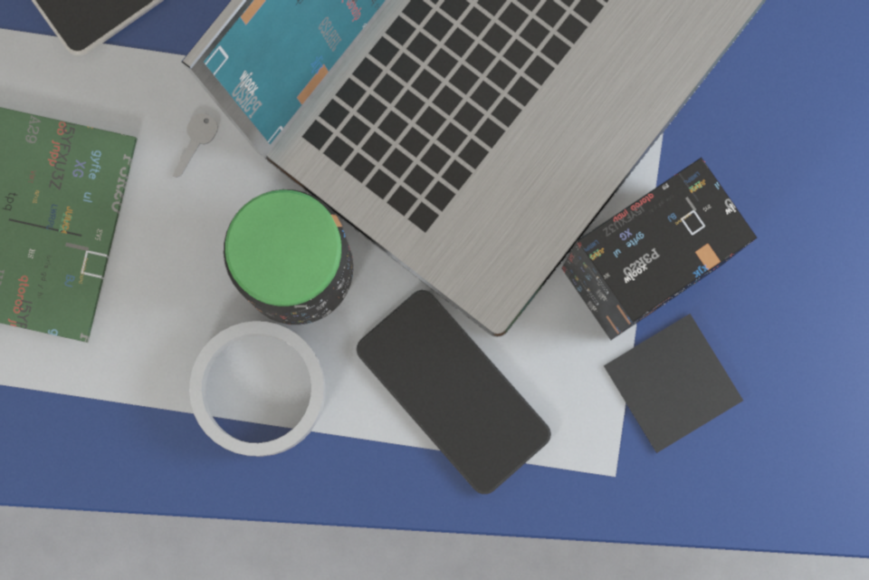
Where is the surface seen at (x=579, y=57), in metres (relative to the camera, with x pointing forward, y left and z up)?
(1.378, -0.103, 0.165)

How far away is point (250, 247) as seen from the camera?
1.247 metres

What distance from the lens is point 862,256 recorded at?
4.517 ft

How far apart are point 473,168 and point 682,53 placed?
6.69 inches

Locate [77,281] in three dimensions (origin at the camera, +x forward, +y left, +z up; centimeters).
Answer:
(136.5, 25.1, 0.6)

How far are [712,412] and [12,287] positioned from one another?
1.637ft

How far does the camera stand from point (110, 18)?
54.52 inches

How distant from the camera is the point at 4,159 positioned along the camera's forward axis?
1374mm

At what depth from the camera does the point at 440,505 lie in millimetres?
1359

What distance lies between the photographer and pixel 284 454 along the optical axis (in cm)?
136.3

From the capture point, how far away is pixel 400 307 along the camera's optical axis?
4.475 feet

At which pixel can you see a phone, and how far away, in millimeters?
(453, 391), 1358 millimeters

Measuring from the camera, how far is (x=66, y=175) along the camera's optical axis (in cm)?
137.2

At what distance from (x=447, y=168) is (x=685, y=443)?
0.256 meters

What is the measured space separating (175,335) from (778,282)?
1.402 feet
